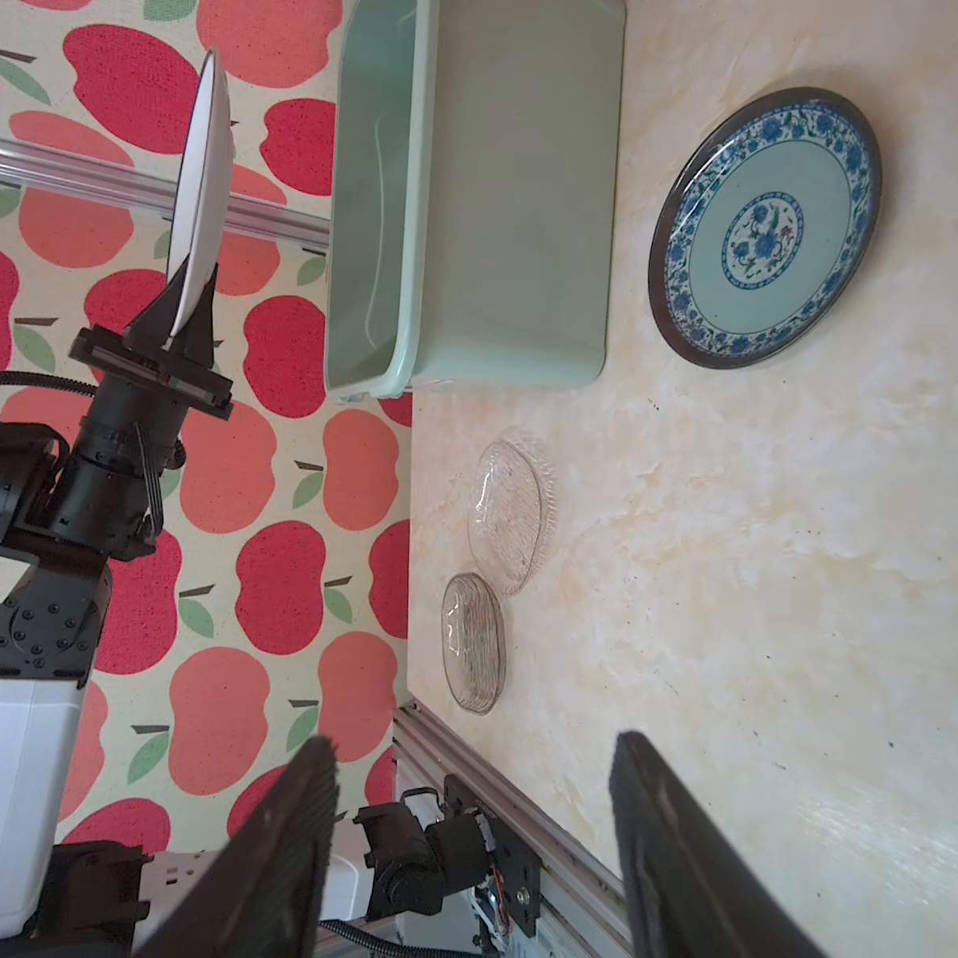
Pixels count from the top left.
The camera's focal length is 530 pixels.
I need to point straight at the small blue-patterned plate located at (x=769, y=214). How much left/right, how much up/down?
Approximately 18.6 cm right and 6.4 cm up.
left/right distance from the fingertips to the plastic bin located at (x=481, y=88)
Probably 1.2 cm right.
Tell me how far into the scene the plastic bin sits, measured from the camera.
Close to 37.7 cm.
From the tips of the fingers, how far forward along the approach axis is the small blue-patterned plate?
Roughly 29.2 cm.
On the wrist camera, does the arm need to shift up or down to be pointed dead at the plastic bin?
In the picture, up.
